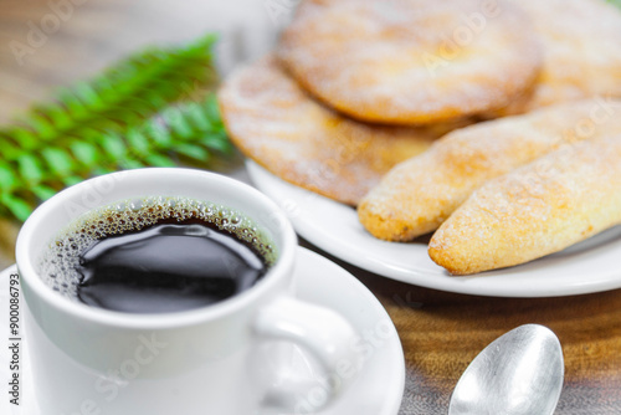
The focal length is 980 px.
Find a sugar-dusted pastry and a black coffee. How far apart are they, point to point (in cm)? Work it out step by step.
Sugar-dusted pastry: at (311, 136), depth ≈ 43.9 cm
Black coffee: at (157, 257), depth ≈ 28.8 cm
Gap across the image ≈ 6.5 cm
Depth gap = 43.9 − 28.8 = 15.1 cm
Straight-line distance = √(gap across the image² + depth gap²) = √(6.5² + 15.1²) = 16.4 cm
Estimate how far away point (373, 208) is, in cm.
37.4
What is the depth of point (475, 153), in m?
0.39
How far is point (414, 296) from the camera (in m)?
0.36
